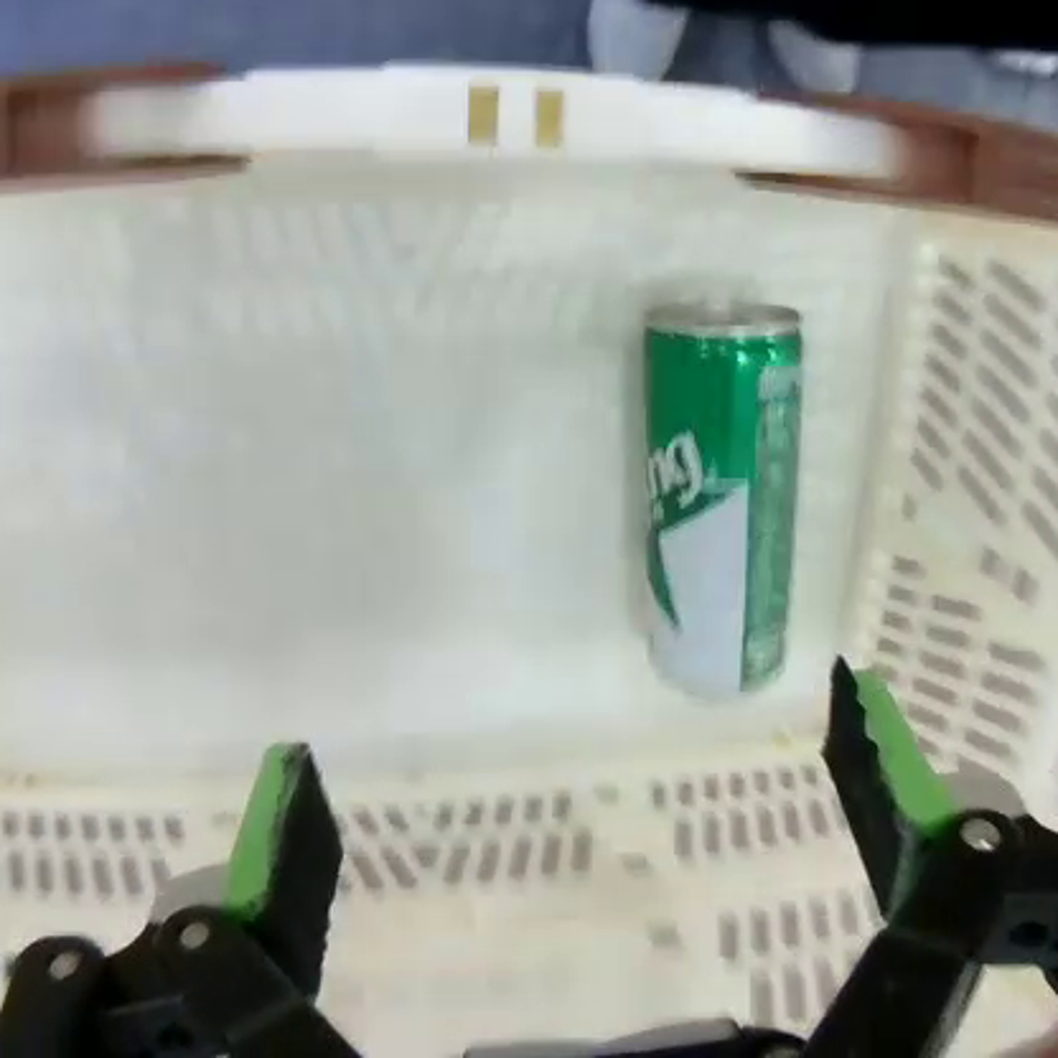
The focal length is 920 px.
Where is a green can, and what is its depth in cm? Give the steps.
Location: (726, 494)
Opposite edges: (647, 501), (794, 501)
Apparent size = 794 - 647 = 147 px
Physical size: about 5.0 cm
Distance = focal length * physical size / apparent size = 920 * 5.0 / 147 = 31.3 cm
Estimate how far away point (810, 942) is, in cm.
26.6
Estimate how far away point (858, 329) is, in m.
0.324
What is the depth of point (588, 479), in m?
0.328
